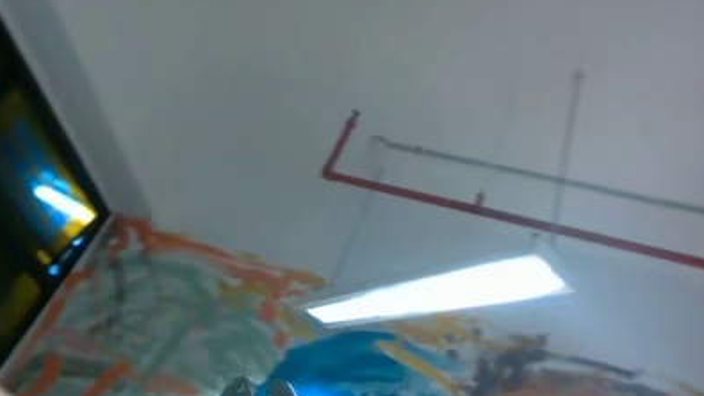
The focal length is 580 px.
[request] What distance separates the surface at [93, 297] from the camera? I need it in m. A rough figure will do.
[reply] 2.87
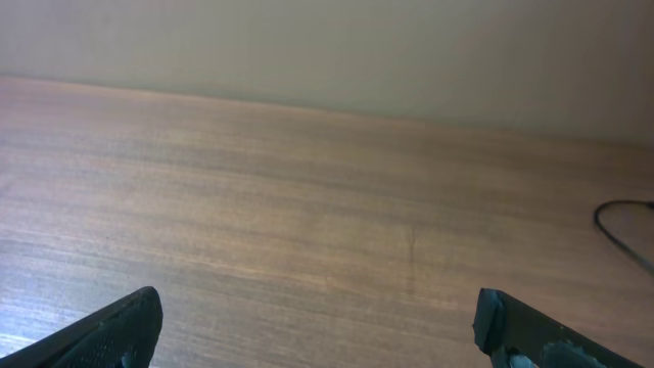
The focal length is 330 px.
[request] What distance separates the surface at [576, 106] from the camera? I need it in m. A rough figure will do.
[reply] 0.55
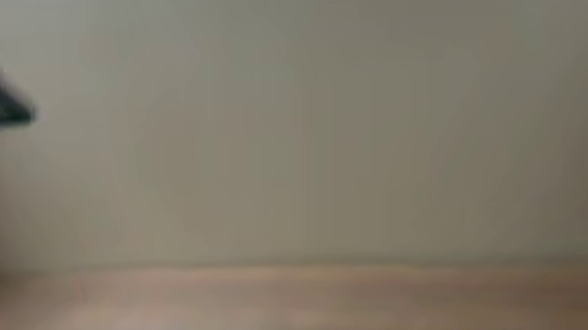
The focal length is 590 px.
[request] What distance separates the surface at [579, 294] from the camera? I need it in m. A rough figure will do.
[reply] 0.86
